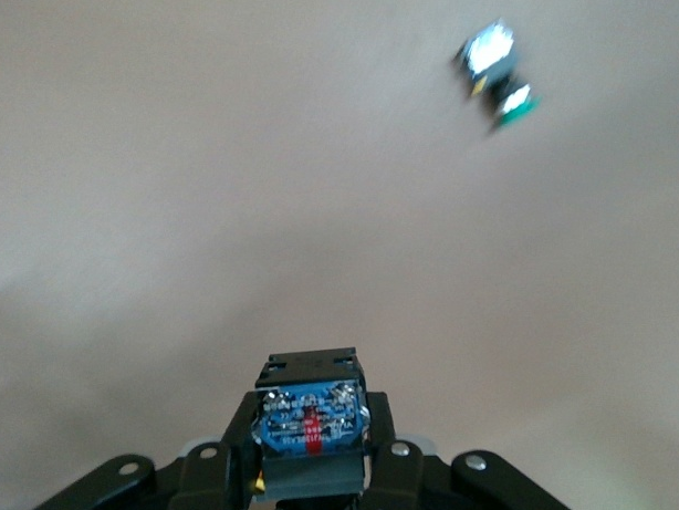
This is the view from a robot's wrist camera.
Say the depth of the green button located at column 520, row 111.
36.7 centimeters
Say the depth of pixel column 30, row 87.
38.2 centimeters
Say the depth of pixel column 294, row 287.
42.4 centimeters
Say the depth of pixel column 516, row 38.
37.5 centimeters
